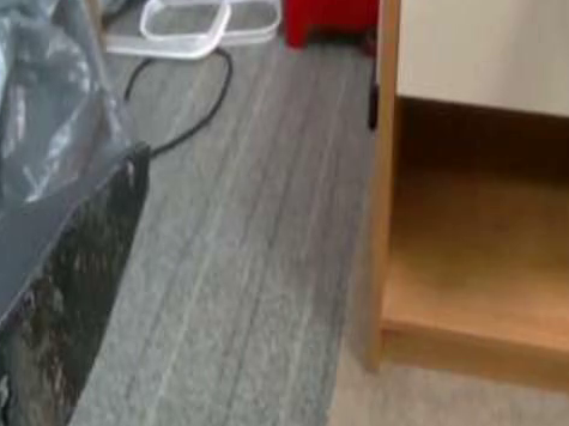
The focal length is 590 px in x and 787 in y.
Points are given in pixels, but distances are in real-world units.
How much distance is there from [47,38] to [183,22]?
1.266 feet

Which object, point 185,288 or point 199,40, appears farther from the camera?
point 199,40

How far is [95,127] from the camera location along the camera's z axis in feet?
2.486

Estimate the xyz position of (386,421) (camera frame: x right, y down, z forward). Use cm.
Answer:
(10.5, 15.9, 60.3)

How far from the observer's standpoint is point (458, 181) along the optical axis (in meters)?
0.691

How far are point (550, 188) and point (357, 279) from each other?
24.6cm

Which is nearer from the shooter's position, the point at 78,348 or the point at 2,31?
the point at 78,348

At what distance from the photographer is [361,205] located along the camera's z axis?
77.7 centimetres

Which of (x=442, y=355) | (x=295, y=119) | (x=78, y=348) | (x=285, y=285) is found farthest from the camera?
(x=295, y=119)

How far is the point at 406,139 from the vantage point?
0.741m

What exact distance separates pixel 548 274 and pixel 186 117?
551 millimetres

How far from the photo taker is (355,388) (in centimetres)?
62.7

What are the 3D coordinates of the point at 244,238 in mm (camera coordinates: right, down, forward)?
(-49, 23, 760)

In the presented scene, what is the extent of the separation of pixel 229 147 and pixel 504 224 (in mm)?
403

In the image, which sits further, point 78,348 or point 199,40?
point 199,40

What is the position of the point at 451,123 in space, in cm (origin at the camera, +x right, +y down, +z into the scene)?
(22.1, -8.9, 75.6)

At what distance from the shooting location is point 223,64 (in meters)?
0.986

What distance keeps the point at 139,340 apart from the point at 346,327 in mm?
233

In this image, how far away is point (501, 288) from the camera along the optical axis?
598mm

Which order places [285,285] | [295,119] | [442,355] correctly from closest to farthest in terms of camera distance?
[442,355]
[285,285]
[295,119]

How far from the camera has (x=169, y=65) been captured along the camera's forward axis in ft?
3.250

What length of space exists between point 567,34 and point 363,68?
58.4 cm

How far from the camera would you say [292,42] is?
1.010 m
